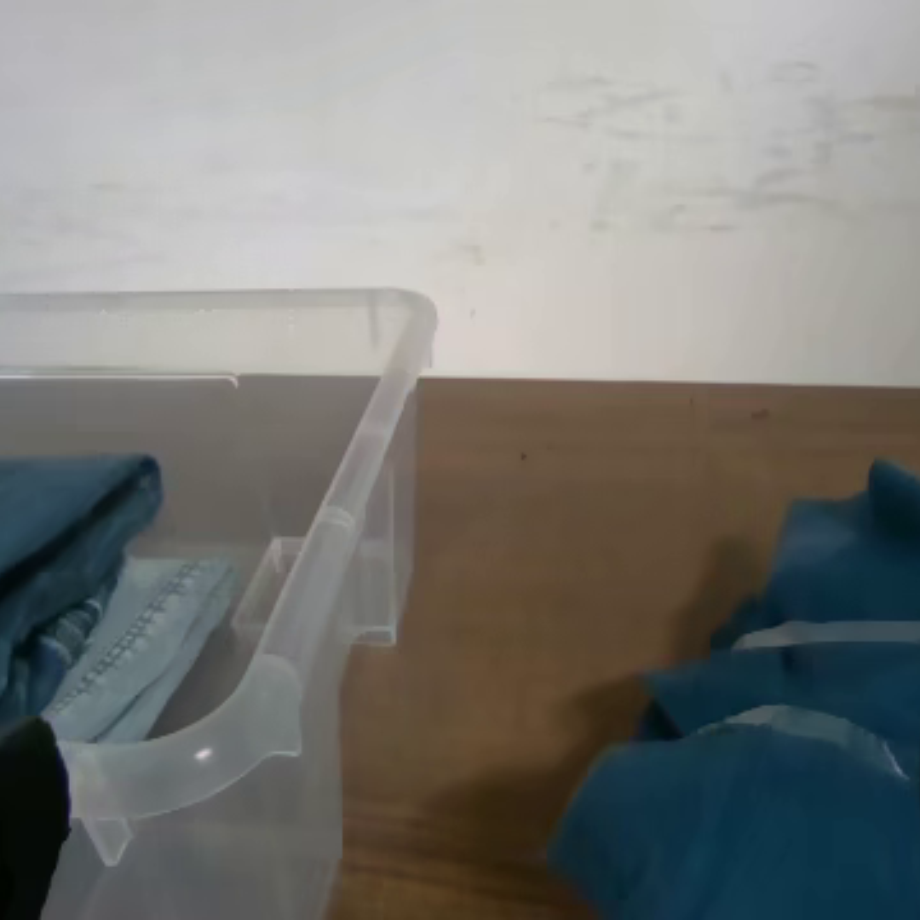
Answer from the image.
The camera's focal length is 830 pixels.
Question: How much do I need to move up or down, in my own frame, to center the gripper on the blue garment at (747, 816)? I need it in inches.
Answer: 3.5 inches down

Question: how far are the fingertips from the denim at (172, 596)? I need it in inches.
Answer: 9.3 inches

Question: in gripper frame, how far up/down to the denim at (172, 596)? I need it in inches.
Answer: 4.0 inches down

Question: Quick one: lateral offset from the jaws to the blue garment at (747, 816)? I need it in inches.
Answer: 2.7 inches to the right

